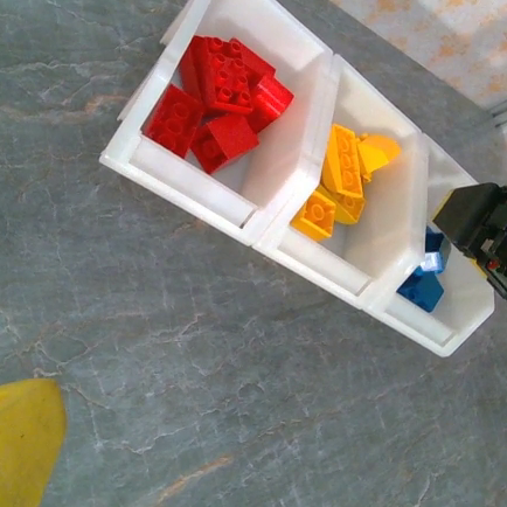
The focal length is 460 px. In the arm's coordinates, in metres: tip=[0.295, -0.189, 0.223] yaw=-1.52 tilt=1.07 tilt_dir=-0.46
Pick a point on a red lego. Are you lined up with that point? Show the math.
Red lego: at (227, 136)
Spot straight below the gripper: (27, 422)
Offset right in the image ≈ 0.090 m
Offset up in the image ≈ 0.201 m
Image right, in the arm's axes = (cos(yaw), sin(yaw)) = (cos(-1.52), sin(-1.52)) = (0.051, -0.999)
Image up, in the arm's axes = (-sin(yaw), cos(yaw)) = (0.999, 0.051)
Move = offset right * image right + offset up * image up = 0.090 * (0.051, -0.999) + 0.201 * (0.999, 0.051) = (0.205, -0.080) m
New position = tip + move = (0.295, -0.189) + (0.205, -0.080) = (0.500, -0.269) m
Length of the move = sqrt(0.205^2 + (-0.080)^2) = 0.220 m
Lined up (within 0.02 m)? 0.220 >= 0.02, so no
